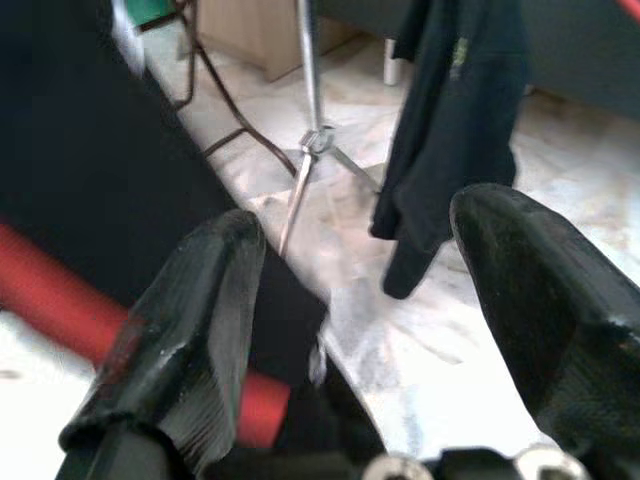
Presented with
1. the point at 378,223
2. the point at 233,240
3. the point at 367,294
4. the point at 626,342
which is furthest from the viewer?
the point at 367,294

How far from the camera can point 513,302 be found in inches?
2.93

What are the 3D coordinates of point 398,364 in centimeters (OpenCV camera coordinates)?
(15.4, 25.9, 81.8)

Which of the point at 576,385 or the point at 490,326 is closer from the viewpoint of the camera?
the point at 576,385

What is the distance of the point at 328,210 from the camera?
1.075 metres

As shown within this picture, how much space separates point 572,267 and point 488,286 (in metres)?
0.025

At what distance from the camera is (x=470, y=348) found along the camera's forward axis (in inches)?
32.69

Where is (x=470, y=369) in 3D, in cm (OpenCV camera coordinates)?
(29.3, 26.3, 80.1)

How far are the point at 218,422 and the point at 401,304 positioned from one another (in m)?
0.863

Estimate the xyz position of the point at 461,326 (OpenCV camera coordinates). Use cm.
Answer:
(29.5, 19.1, 86.1)

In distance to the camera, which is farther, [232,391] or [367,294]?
[367,294]

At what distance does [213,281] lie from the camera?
0.066 metres

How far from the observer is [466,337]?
0.845m

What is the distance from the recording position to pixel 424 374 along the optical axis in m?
0.802

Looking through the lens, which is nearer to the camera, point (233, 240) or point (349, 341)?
point (233, 240)

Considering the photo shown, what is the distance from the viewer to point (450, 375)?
79.7 cm

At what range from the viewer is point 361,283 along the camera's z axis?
924 millimetres

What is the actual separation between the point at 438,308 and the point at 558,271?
86.8cm

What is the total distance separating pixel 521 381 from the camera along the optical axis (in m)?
0.075

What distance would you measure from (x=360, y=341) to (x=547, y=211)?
0.807 m

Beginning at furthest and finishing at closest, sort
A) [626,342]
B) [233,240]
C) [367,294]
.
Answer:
[367,294], [233,240], [626,342]

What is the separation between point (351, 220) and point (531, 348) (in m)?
0.981
